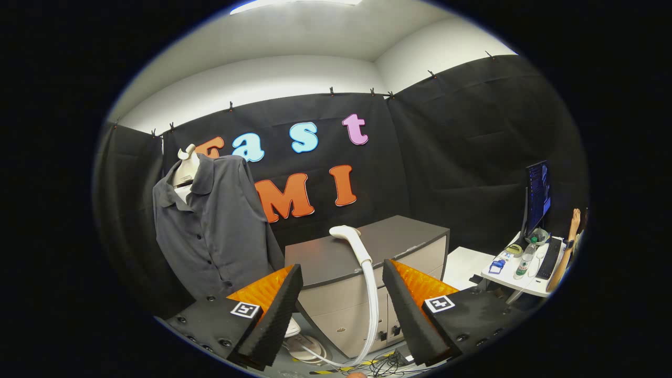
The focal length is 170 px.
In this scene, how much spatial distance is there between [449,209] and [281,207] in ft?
4.00

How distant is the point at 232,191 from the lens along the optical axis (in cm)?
45.7

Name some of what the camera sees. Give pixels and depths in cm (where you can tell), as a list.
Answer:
- pale mannequin torso (186, 165)
- white desk (525, 280)
- monitor (537, 195)
- grey button-up shirt (215, 226): 42.5 cm
- dark-topped cabinet (399, 236): 57.6 cm

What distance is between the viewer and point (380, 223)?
29.67 inches

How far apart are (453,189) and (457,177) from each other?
101 mm

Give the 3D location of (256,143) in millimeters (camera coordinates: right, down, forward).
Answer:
(-616, -439, 1102)

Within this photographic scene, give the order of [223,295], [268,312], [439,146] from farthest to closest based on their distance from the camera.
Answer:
[439,146] > [223,295] > [268,312]

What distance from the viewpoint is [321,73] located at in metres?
1.58

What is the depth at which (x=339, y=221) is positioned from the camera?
1.33 meters

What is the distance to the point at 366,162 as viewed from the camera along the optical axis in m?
1.37

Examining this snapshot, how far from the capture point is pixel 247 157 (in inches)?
42.61

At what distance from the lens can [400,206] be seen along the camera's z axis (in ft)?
4.79

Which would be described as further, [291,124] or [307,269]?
[291,124]

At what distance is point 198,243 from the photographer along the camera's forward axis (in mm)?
393

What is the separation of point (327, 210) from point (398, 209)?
0.63m

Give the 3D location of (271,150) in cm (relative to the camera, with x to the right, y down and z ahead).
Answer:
(-50.2, -37.3, 113.9)

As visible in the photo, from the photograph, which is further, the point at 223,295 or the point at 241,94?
the point at 241,94

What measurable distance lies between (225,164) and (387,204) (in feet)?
4.15
